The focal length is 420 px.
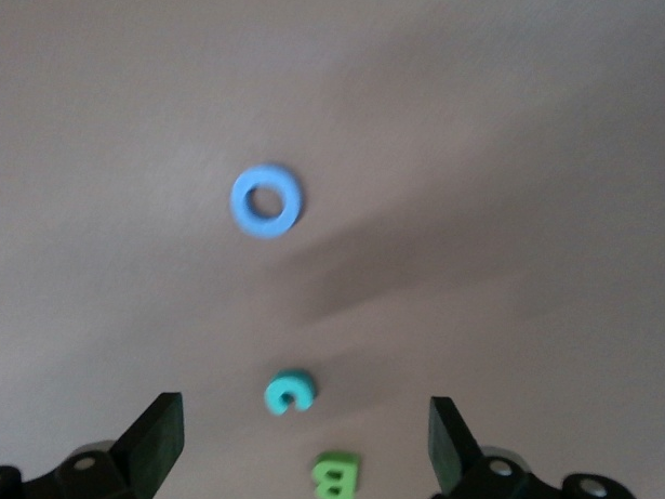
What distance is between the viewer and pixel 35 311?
233 mm

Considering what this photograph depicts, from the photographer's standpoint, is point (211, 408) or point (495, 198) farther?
point (211, 408)

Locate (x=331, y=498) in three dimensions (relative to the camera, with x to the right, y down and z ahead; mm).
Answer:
(-1, 146, 242)

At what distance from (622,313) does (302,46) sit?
193 mm

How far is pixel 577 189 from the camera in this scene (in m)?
0.185

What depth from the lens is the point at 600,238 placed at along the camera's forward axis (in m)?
0.190

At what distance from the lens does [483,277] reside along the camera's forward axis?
0.660ft

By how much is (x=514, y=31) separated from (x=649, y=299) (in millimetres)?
138

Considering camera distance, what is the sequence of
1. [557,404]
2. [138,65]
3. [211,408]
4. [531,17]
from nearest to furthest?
[531,17], [138,65], [557,404], [211,408]

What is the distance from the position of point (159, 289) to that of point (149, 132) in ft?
0.262

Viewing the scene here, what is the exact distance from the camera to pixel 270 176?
0.190 m

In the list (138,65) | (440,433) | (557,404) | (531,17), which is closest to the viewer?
(440,433)

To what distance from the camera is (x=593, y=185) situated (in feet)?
0.603

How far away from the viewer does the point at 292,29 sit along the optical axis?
0.177 m

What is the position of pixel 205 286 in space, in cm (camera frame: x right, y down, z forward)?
(-6.6, 1.9, 21.8)

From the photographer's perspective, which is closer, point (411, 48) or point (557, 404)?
point (411, 48)

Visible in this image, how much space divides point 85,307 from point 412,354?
179 mm

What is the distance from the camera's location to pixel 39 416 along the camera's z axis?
0.255 metres

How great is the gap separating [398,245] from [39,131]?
0.595 feet

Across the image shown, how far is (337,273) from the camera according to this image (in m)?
0.208

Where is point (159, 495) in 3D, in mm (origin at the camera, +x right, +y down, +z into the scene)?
(-112, 159, 266)

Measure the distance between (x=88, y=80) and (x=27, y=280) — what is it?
11.5 cm
